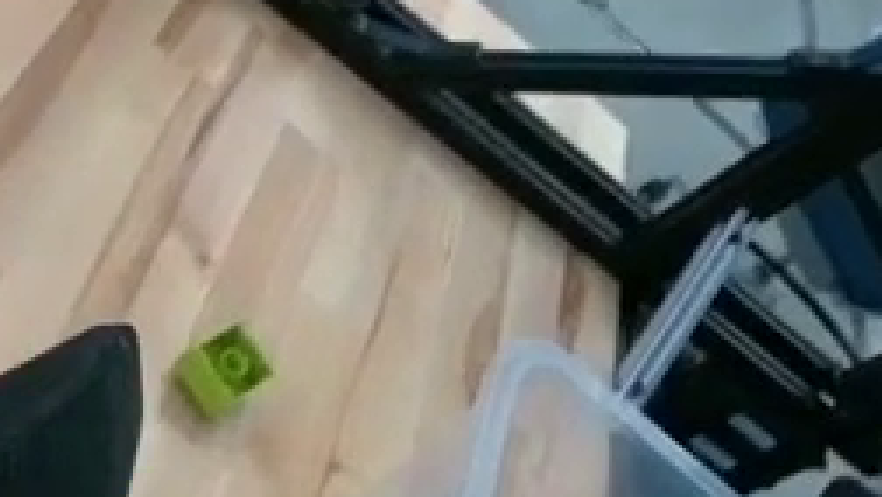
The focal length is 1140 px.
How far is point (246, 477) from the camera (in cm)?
50.5
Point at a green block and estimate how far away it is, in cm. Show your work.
Pixel: (222, 369)
Endpoints: (189, 399), (254, 340)
Apparent span = sqrt((254 - 189)^2 + (399 - 340)^2) = 88 px
Actual span ≈ 3.9 cm
Depth = focal length * actual span / apparent span = 1140 * 3.9 / 88 = 50.5 cm
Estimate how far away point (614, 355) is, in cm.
74.9
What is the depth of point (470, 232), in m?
0.72
